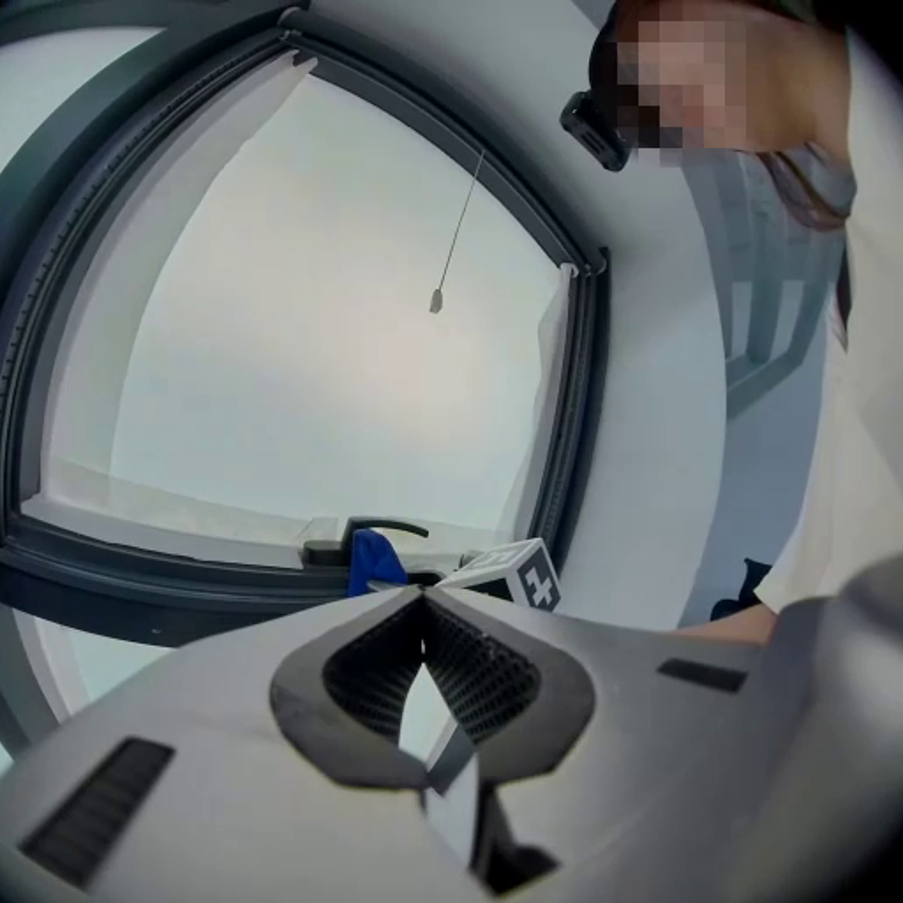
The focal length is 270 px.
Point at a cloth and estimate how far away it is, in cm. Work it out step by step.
Position in the image: (373, 556)
Endpoints: (349, 564), (398, 554)
Span in the image = sqrt((398 - 349)^2 + (564 - 554)^2) = 50 px
Real span ≈ 5.8 cm
Distance from the camera = focal length * real span / span in the image = 270 * 5.8 / 50 = 31.3 cm
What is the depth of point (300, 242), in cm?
26.7
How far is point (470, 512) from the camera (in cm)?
47.6
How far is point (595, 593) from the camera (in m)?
0.438
